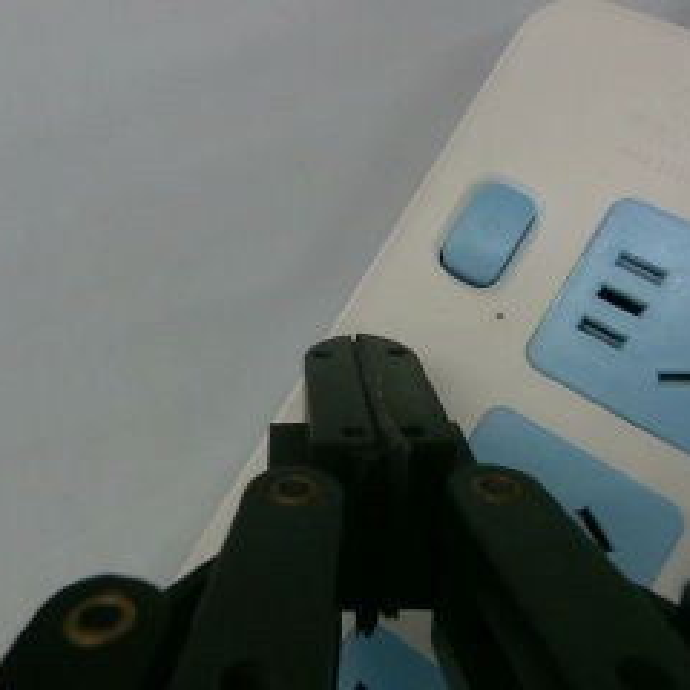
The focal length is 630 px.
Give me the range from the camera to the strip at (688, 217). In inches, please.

Approximately 4 inches.

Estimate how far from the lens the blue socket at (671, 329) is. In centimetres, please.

Around 10 centimetres.

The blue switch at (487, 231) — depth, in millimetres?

109 millimetres or so.

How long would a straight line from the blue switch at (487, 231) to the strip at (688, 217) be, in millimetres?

Around 33 millimetres.

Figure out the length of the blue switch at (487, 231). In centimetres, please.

I'd guess 2 centimetres.

